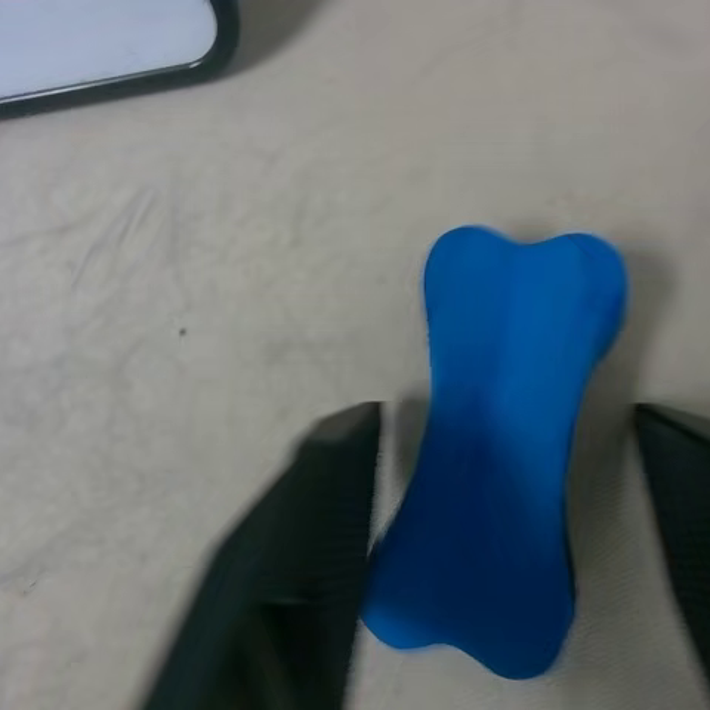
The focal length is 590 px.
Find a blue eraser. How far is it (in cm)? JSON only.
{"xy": [471, 562], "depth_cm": 9.0}
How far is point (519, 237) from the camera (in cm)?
11.6
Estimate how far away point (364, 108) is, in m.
0.128
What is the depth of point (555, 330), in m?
0.097
